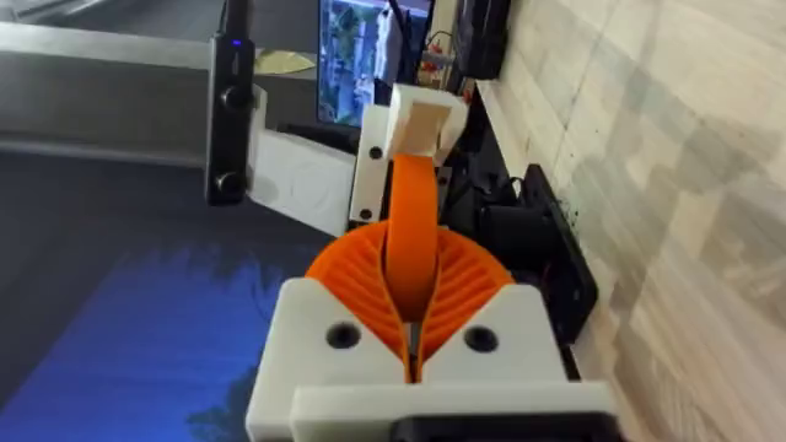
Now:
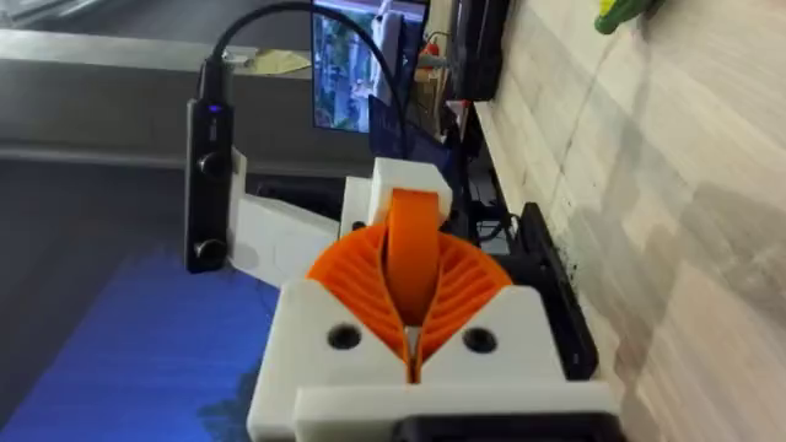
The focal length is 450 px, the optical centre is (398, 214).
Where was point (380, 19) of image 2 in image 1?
[386, 13]
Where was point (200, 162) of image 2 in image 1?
[223, 96]
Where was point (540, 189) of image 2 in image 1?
[543, 152]
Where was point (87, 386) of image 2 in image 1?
[82, 378]
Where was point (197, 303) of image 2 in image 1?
[194, 299]
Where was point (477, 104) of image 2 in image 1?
[480, 87]
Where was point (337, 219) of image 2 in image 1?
[354, 153]
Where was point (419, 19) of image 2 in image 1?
[424, 14]
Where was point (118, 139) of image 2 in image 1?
[120, 134]
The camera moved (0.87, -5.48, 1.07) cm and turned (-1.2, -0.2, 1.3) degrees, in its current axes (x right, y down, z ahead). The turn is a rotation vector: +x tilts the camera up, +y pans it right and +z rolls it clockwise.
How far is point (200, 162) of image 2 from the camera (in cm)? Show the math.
Same point in image 1: (223, 96)
Lens distortion: small
With the camera's turn undone = (223, 96) rotated by (1.2, 0.2, -1.3) degrees = (221, 90)
Disparity in y = 90 - 162 = -72 px
Pixels from centre = 90 - 214 = -124 px
Depth = (focal length · move down - pixels from centre · move ahead) / disparity = (450 · (-5.48) - (-124) · 1.07) / (-72) = (-2466 - (-132.68)) / (-72) = -2333.32 / (-72) = 32.4 cm
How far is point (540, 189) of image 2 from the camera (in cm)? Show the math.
Same point in image 1: (543, 152)
Lens distortion: small
With the camera's turn undone = (543, 152) rotated by (1.2, 0.2, -1.3) degrees = (544, 139)
Disparity in y = 139 - 189 = -50 px
Pixels from centre = 139 - 214 = -75 px
Depth = (focal length · move down - pixels from centre · move ahead) / disparity = (450 · (-5.48) - (-75) · 1.07) / (-50) = (-2466 - (-80.25)) / (-50) = -2385.75 / (-50) = 47.7 cm
